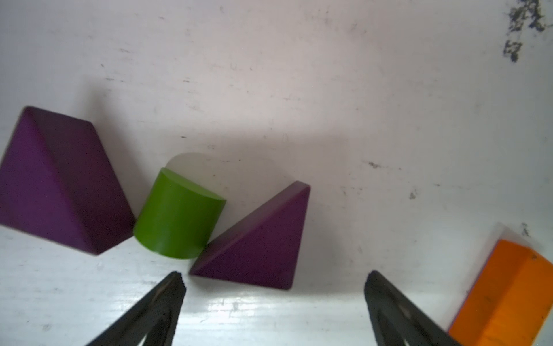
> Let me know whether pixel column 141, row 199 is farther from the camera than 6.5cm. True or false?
True
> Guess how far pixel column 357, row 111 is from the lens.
11.0cm
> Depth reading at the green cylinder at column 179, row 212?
8.7cm
